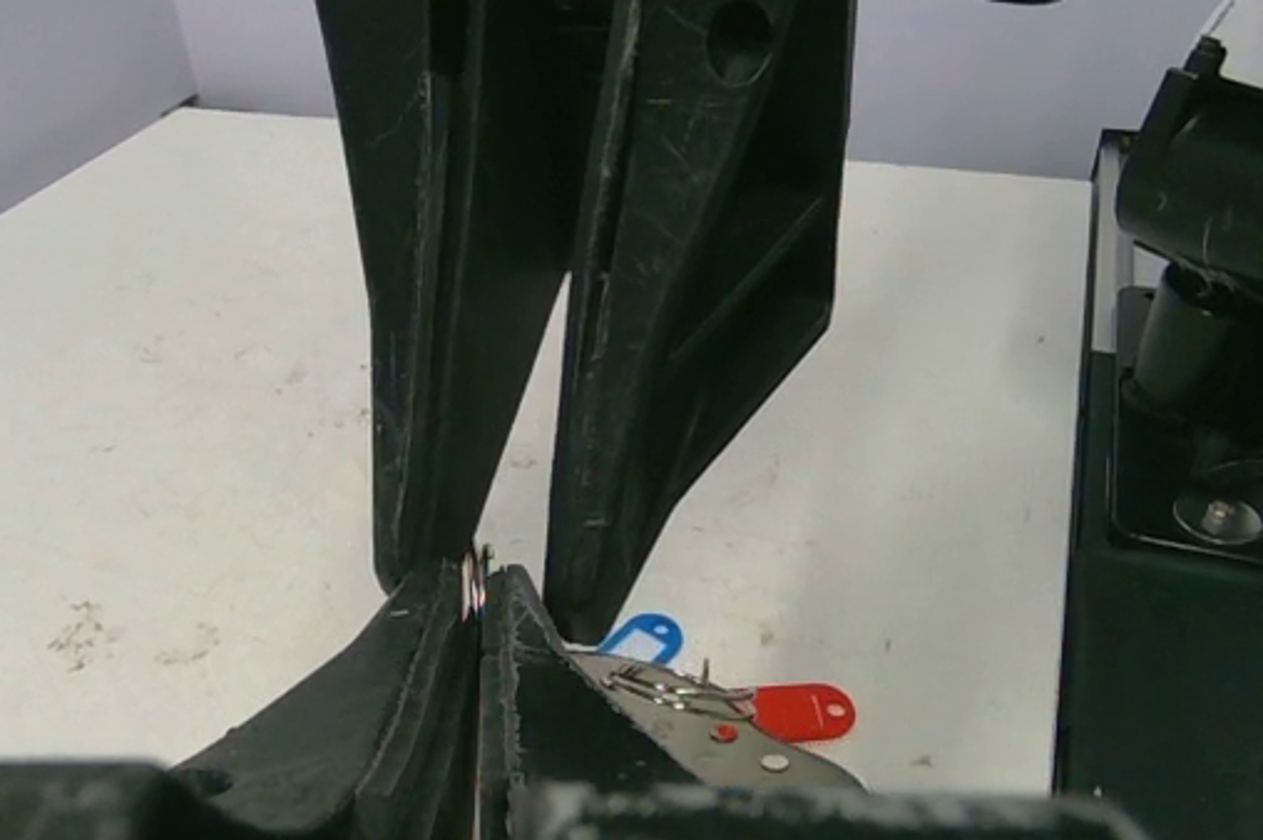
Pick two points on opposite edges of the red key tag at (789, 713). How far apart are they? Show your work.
Actual span ≈ 3.3 cm
Edges: (754, 713), (854, 713)
Apparent span = 854 − 754 = 100 px
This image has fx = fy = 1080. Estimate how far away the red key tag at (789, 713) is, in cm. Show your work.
Distance from the camera = focal length × actual span ÷ apparent span = 1080 × 3.3 ÷ 100 = 35.6 cm
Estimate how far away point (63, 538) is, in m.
0.473
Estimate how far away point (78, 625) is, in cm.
42.9
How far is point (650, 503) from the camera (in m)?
0.148
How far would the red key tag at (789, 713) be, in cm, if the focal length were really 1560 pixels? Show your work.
Distance from the camera = focal length × actual span ÷ apparent span = 1560 × 3.3 ÷ 100 = 51.5 cm
